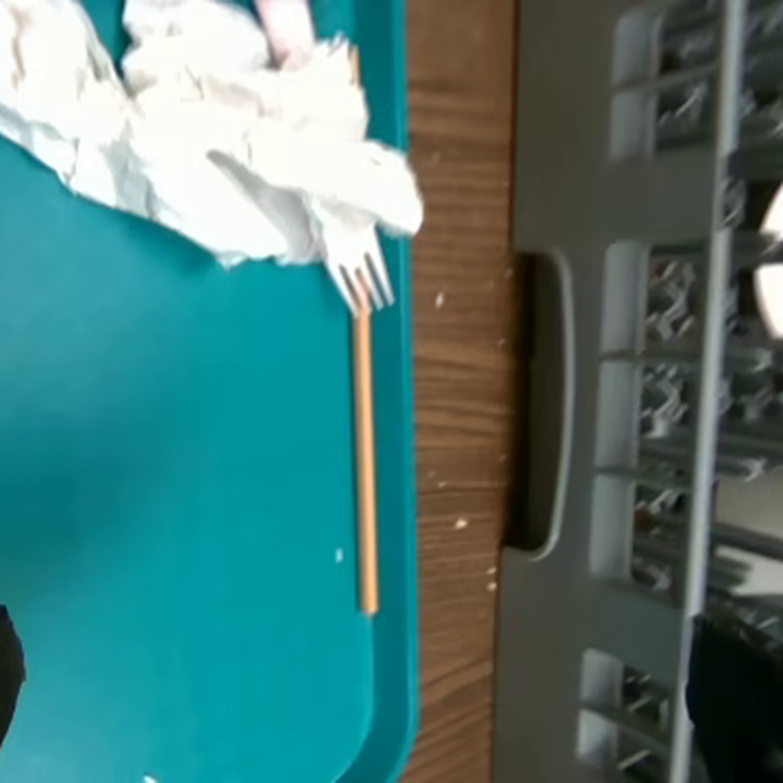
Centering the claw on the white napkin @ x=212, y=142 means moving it 1.8 in left and 1.8 in up.
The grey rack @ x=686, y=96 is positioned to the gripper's right.
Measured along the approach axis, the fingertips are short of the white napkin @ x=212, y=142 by 6.4 in.
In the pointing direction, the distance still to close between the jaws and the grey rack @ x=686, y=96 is 9.4 in.
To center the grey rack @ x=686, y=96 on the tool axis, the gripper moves 5.3 in right and 2.2 in up.
